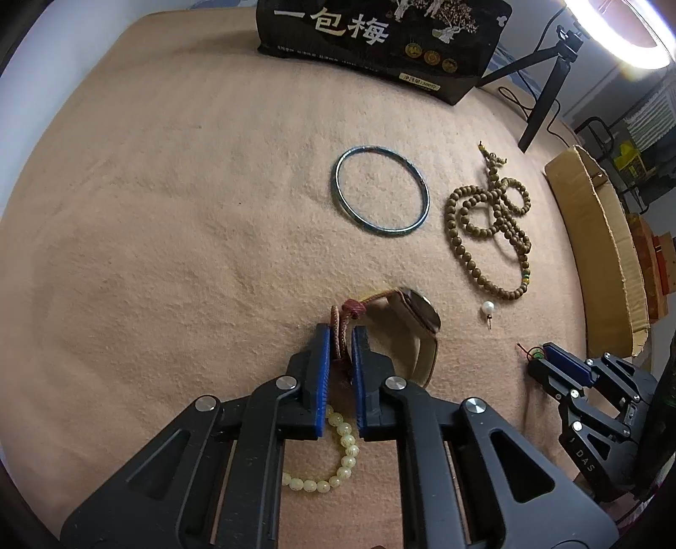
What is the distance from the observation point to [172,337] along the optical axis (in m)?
0.112

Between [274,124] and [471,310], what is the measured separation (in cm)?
19.0

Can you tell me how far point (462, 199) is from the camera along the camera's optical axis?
18.3 cm

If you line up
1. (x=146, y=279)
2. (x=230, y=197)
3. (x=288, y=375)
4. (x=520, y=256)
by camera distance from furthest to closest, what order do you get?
(x=520, y=256), (x=230, y=197), (x=146, y=279), (x=288, y=375)

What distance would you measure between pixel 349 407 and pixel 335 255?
3.32 inches

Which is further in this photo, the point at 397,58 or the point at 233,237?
the point at 397,58

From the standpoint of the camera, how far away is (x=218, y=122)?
15.6cm

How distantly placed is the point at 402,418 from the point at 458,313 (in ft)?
0.346

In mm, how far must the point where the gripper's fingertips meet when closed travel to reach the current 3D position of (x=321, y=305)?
18

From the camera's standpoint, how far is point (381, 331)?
0.139 meters

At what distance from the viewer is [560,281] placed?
19.2 cm

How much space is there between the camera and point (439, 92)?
223 millimetres

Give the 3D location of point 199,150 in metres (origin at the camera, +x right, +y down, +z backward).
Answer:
(-0.095, -0.079, -0.145)

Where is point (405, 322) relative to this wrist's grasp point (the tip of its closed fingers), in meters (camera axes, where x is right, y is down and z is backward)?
(0.037, -0.004, -0.010)

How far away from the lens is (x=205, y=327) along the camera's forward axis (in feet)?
0.388

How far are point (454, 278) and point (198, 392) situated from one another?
167mm

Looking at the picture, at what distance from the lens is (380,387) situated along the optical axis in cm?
7.8

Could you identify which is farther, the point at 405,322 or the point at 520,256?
the point at 520,256

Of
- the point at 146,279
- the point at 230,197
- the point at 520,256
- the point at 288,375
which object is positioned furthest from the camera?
the point at 520,256

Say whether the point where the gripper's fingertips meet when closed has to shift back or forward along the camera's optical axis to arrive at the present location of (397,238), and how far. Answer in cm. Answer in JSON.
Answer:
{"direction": "forward", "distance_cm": 2.9}

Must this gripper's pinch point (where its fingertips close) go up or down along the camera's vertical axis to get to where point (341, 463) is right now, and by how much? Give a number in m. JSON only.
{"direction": "down", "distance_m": 0.072}

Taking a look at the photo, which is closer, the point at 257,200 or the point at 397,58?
the point at 257,200

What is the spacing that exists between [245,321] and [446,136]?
0.228 m

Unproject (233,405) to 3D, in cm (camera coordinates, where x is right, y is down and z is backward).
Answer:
(-3.4, 4.4, -7.0)

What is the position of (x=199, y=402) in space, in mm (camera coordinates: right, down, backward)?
(-43, 42, -64)

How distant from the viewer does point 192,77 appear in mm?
166

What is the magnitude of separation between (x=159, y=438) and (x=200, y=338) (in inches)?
2.88
